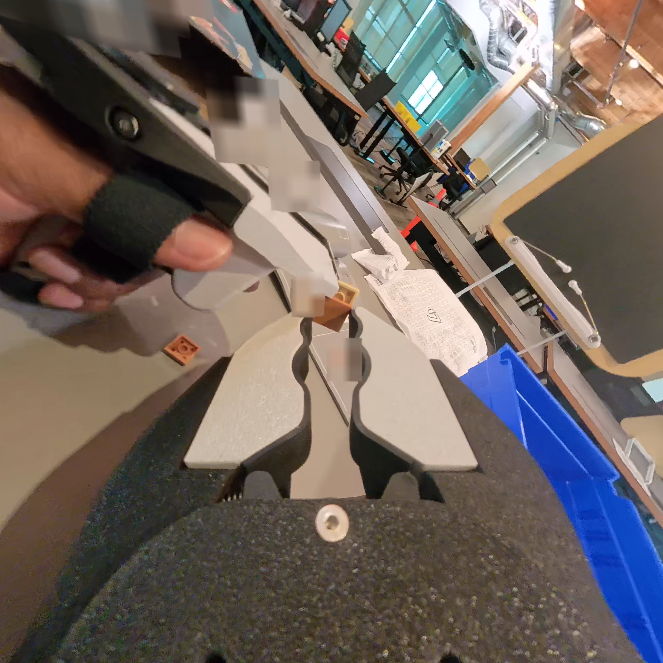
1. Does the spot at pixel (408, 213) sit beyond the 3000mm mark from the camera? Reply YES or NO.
YES
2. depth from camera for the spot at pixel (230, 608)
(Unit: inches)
Depth: 1.6in.
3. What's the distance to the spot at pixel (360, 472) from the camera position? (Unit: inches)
It's about 8.7in away.
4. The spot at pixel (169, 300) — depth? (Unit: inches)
Roughly 7.7in from the viewpoint.
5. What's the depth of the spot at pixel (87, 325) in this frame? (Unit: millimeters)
Close to 156mm.
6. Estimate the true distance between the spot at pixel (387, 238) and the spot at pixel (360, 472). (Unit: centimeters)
Somewhere around 35.7cm.
